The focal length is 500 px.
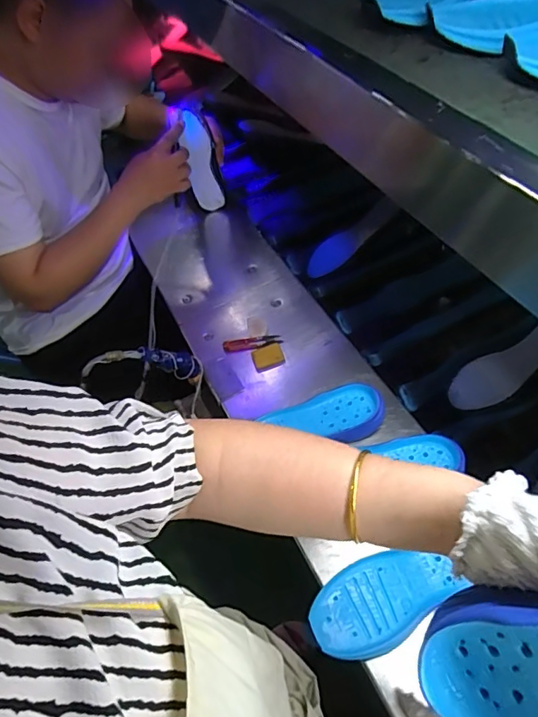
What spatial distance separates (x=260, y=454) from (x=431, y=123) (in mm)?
330

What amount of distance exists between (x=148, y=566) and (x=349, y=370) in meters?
0.606

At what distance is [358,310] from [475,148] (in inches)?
21.81

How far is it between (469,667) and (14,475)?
0.268 meters

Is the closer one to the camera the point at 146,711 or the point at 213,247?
the point at 146,711

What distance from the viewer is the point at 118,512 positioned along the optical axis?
272 mm

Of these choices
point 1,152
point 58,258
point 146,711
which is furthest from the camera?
point 58,258

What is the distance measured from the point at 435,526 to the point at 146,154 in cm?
78.4

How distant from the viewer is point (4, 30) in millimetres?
777

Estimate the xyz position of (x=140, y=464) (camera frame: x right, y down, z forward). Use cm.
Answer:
(-7.4, 6.0, 28.4)

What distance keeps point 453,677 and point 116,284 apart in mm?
975

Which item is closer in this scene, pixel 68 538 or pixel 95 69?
pixel 68 538

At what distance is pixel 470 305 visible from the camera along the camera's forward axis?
0.928m

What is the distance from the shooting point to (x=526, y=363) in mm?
776

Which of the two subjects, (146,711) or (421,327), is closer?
(146,711)

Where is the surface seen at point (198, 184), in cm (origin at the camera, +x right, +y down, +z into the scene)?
(-14.0, -34.4, 98.3)

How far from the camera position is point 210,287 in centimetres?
101.7

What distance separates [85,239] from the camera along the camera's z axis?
0.871 metres

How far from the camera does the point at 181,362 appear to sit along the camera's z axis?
2.521ft

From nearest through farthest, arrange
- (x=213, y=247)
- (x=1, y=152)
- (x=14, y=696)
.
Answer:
(x=14, y=696)
(x=1, y=152)
(x=213, y=247)

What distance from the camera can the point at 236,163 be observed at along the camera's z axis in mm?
1308

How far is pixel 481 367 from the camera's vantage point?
807 mm

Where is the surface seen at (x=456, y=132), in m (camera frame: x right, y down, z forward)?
(0.161, -0.194, 0.428)
